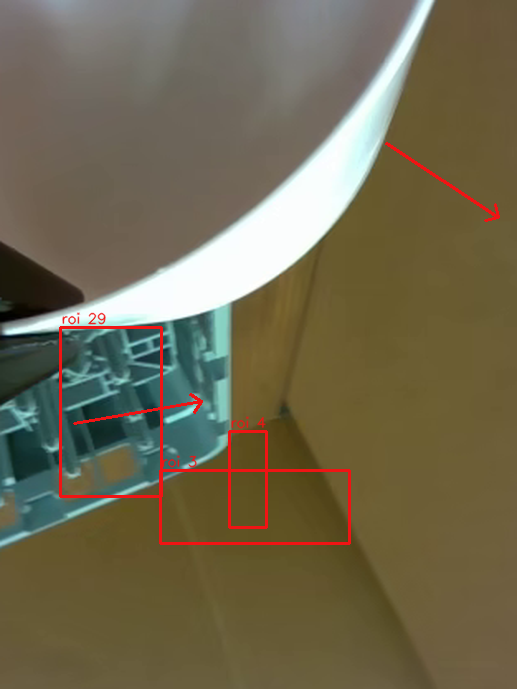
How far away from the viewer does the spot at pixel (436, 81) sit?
The z-distance from the camera to the spot at pixel (436, 81) is 0.267 metres.
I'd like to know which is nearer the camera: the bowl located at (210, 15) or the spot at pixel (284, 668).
Comparing the bowl located at (210, 15) and the spot at pixel (284, 668), the smaller distance from the camera belongs to the bowl located at (210, 15).
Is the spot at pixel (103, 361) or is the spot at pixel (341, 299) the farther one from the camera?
Between the spot at pixel (103, 361) and the spot at pixel (341, 299), the greater distance from the camera belongs to the spot at pixel (341, 299).
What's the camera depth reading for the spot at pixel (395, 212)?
In camera coordinates, the spot at pixel (395, 212) has a depth of 0.339 metres.
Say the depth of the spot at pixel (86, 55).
The range from the camera to the spot at pixel (86, 55) is 0.125 metres.
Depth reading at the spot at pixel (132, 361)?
The z-distance from the camera to the spot at pixel (132, 361) is 0.405 metres.
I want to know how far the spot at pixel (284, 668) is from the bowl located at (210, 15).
A straight line from the spot at pixel (284, 668) to the bowl located at (210, 15) would be 0.629 metres long.
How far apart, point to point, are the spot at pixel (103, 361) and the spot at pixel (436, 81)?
As the crow flies, the spot at pixel (103, 361) to the spot at pixel (436, 81) is 0.278 metres.
